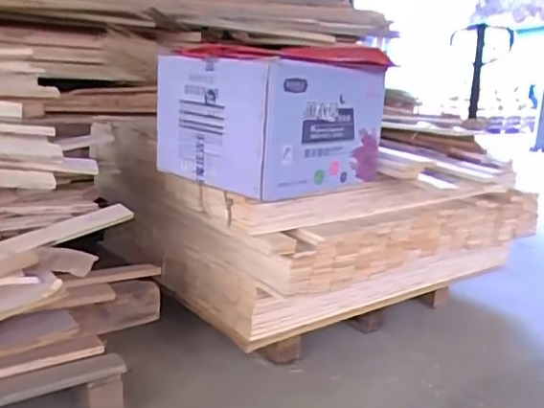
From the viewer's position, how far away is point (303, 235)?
1.34 metres

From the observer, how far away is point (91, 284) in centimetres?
132.3

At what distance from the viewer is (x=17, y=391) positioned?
1.21 m

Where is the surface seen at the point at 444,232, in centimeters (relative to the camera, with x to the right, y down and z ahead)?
(54.5, 8.9, 174.8)

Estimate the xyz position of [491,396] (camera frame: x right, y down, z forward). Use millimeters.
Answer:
(605, 529, 1525)

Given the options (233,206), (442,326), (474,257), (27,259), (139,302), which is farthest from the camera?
(474,257)

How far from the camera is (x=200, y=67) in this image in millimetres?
1244

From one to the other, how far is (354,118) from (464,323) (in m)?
0.92

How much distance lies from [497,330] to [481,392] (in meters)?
0.39

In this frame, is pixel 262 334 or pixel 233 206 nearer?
pixel 233 206

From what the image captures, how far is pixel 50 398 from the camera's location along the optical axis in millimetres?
1249

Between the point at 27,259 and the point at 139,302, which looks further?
the point at 139,302

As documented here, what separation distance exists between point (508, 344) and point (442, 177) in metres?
0.61

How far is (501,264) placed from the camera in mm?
2165

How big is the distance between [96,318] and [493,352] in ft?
4.03

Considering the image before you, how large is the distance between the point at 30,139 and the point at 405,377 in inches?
48.02

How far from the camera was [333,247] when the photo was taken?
1.36 m

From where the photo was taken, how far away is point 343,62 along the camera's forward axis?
1359 mm

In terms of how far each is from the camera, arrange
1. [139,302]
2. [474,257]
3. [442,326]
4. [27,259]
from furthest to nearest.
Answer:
[474,257]
[442,326]
[139,302]
[27,259]

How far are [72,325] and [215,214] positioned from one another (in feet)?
1.34

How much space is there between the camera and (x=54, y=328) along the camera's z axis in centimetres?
115.0

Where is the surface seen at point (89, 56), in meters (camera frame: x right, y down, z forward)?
(-0.857, -0.691, 2.602)

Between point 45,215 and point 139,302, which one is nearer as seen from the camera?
point 45,215
